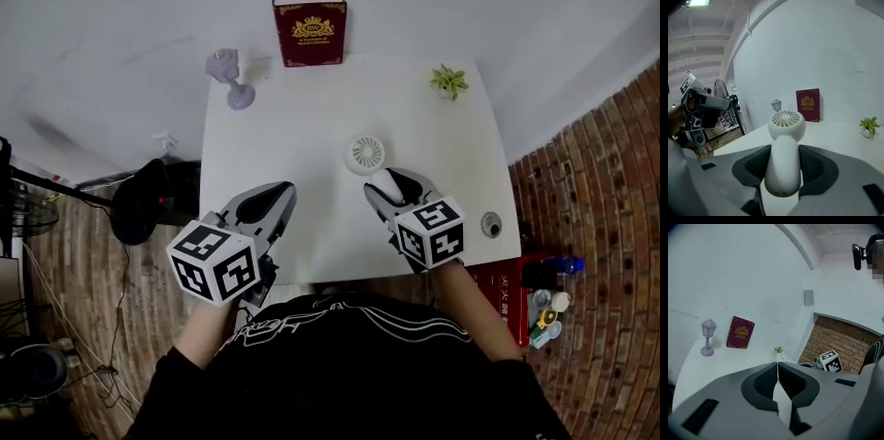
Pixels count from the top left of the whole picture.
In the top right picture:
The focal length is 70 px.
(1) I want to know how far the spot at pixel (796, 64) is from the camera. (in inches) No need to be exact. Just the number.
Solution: 17
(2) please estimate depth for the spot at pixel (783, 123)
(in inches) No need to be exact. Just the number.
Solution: 5
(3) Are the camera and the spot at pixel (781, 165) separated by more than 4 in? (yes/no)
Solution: No
